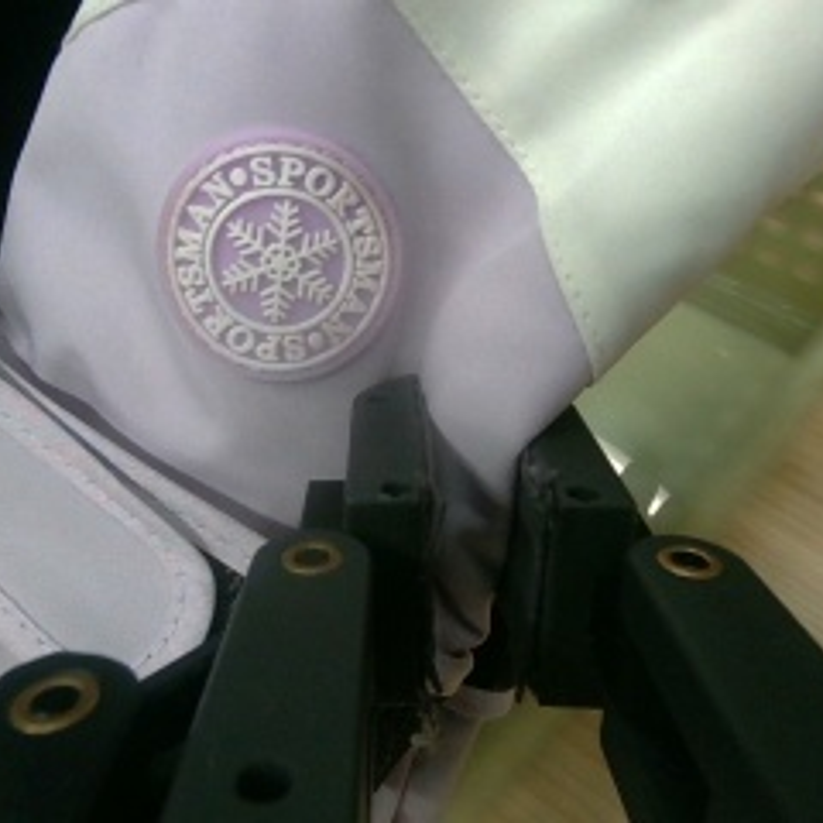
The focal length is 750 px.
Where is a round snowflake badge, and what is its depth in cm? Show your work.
Pixel: (279, 258)
Edges: (204, 166), (352, 347)
Size in pixels = √((352 - 204)² + (347 - 166)²) = 234 px
True size ≈ 2.7 cm
Distance from the camera = focal length · true size / size in pixels = 750 · 2.7 / 234 = 8.7 cm
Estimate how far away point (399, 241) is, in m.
0.089
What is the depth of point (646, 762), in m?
0.070
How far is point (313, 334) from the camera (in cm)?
9.1
